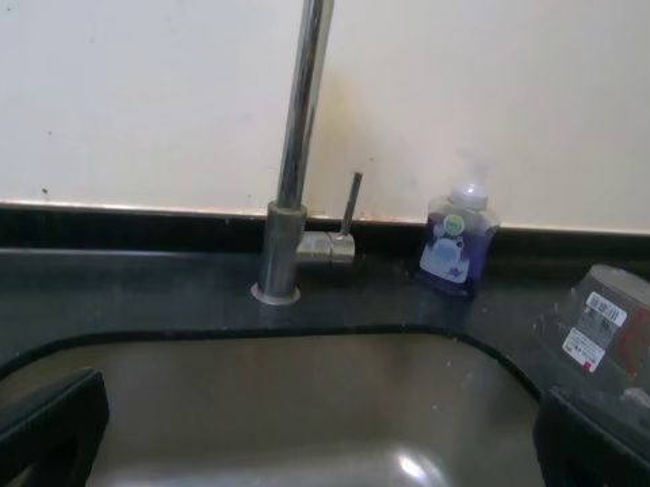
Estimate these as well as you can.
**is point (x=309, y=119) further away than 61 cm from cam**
No

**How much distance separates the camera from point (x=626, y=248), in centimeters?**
Looks like 69.4 cm.

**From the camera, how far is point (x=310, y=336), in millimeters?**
The depth is 411 mm.

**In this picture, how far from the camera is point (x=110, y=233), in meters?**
It's about 0.473 m away.

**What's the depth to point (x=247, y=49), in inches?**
Somewhere near 18.2 in.

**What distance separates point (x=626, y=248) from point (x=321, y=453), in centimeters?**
Somewhere around 58.1 cm.

